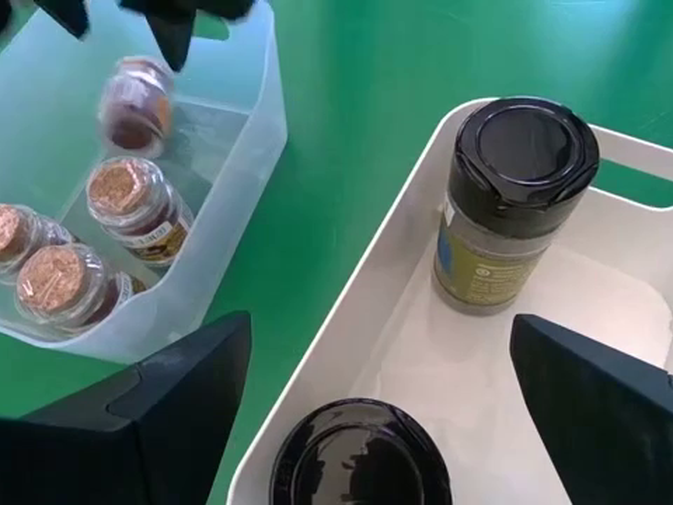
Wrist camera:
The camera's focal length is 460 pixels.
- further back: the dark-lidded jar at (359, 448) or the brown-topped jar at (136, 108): the brown-topped jar
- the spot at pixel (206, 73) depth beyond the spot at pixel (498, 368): 6.9cm
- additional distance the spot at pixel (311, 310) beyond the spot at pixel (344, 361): 5.2cm
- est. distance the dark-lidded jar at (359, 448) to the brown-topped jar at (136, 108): 24.6cm
